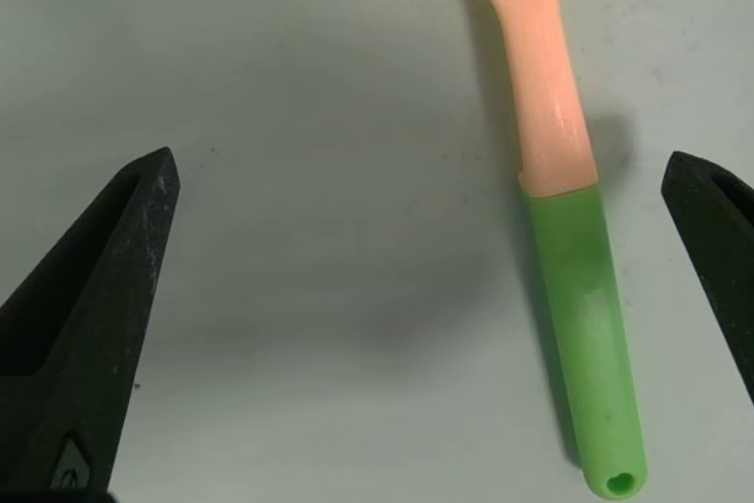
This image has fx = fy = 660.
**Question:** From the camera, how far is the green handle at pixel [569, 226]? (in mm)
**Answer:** 131 mm

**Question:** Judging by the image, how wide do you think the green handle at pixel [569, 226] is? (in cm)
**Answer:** 1.5 cm

